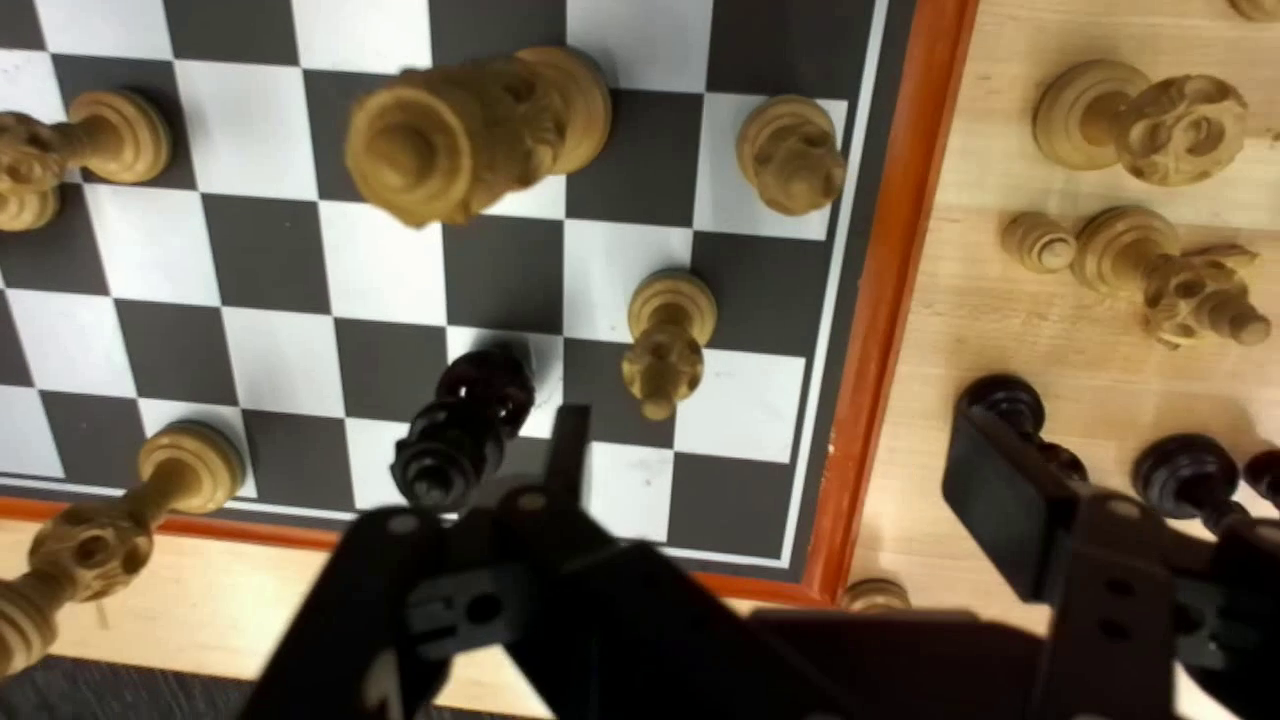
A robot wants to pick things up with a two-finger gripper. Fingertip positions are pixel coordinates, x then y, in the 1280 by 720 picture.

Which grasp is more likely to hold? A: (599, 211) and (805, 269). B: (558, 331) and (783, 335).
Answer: B

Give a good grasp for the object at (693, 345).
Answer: [[646, 425], [698, 247]]

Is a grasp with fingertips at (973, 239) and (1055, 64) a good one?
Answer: No

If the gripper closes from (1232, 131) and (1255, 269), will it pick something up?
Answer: No

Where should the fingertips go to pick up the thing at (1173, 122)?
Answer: [[1087, 208], [1175, 22]]

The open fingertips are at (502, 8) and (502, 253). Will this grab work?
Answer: Yes

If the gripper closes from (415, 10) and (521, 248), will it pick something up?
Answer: Yes

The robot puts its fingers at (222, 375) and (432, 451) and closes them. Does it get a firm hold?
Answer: No

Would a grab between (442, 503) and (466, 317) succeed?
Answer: Yes

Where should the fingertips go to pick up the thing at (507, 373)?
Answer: [[378, 391], [562, 443]]

